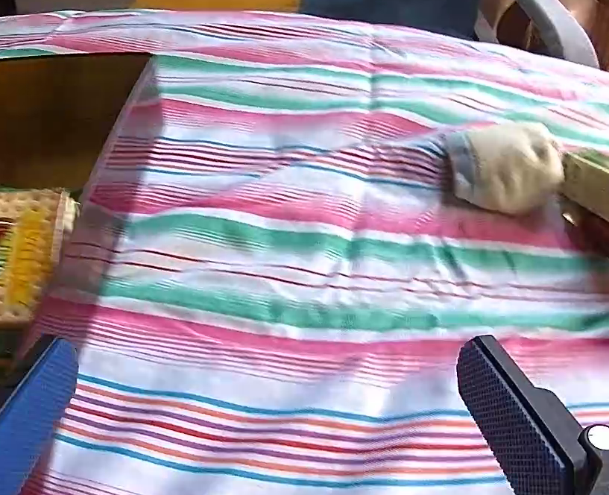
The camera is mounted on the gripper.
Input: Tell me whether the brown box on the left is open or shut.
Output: The brown box is open.
Input: Which is at less depth: the spot at (316, 86) or the spot at (200, 301)?
Output: the spot at (200, 301)
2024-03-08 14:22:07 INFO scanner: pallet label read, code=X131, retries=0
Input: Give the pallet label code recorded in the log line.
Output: The pallet label code is X131.
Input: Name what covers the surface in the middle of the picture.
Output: a striped cloth
Input: what's the real distance the spot at (200, 301) to the spot at (89, 286)
Output: ~0.054 m
Input: how much behind the spot at (138, 370) is the spot at (444, 194)
Output: ~0.084 m
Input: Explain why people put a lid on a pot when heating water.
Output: A lid keeps the heat in, so the water boils sooner.
Input: Camera-to-spot at (89, 286) range?
Output: ~0.196 m
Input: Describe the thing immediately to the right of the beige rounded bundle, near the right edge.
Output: a pale green, box-like object
